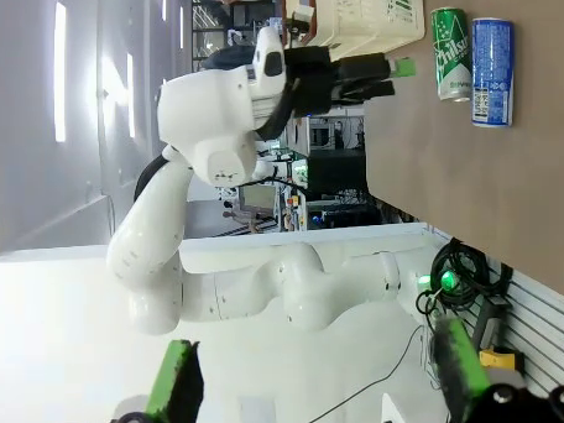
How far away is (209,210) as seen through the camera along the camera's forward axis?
19.617 feet

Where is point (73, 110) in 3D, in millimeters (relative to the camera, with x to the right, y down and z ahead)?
(-1700, -811, 3282)

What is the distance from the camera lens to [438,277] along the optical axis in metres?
0.919

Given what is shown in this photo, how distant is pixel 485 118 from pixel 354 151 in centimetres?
287.8

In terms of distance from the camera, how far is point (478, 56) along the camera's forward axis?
47.9 centimetres

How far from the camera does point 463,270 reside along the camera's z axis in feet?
2.824

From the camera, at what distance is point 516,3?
44.7 cm

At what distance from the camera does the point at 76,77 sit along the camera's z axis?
3305mm

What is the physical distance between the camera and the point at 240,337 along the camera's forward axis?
6.707ft

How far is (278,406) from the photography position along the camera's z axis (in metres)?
2.142

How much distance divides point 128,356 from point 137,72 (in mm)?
4005

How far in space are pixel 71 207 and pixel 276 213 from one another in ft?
5.983

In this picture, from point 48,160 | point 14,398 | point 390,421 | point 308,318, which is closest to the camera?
point 308,318

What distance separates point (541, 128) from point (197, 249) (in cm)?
169.0

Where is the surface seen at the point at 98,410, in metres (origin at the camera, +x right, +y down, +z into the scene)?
(-0.976, 1.025, 2.032)

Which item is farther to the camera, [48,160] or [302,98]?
[48,160]

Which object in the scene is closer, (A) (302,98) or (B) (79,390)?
(A) (302,98)

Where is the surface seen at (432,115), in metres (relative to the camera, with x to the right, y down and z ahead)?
(0.260, -0.168, 0.732)

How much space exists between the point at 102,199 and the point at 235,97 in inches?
145.28

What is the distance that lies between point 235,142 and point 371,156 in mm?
600

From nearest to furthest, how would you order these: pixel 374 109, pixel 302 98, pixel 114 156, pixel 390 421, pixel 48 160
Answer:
pixel 302 98 → pixel 374 109 → pixel 390 421 → pixel 48 160 → pixel 114 156

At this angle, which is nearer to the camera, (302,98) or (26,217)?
(302,98)

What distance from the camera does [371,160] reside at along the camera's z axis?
1097 millimetres
